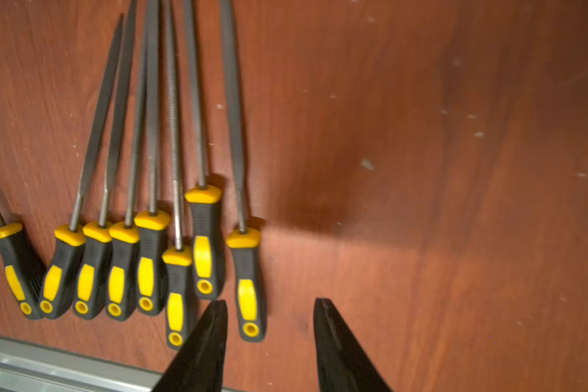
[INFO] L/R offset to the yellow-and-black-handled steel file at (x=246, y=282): left 1.5cm
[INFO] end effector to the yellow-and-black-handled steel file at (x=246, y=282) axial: 3.2cm
